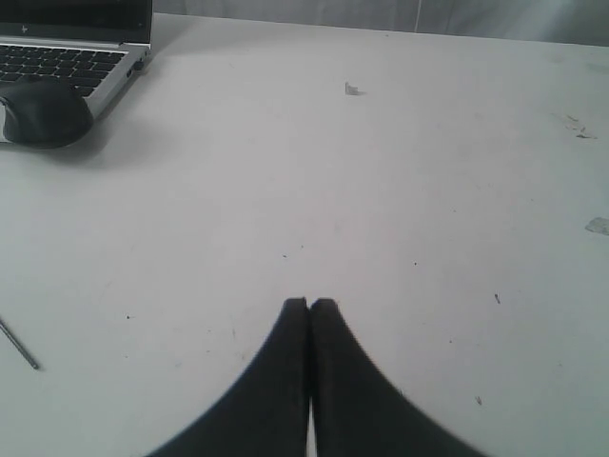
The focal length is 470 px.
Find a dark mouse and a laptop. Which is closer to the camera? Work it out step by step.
Dark mouse: pixel (43, 112), depth ≈ 36.6 cm
Laptop: pixel (70, 49), depth ≈ 51.3 cm
Comparison: 36.6 < 51.3
Closer: dark mouse
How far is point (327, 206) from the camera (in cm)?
36.0
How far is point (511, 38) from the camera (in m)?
0.687
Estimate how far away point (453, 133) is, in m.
0.453
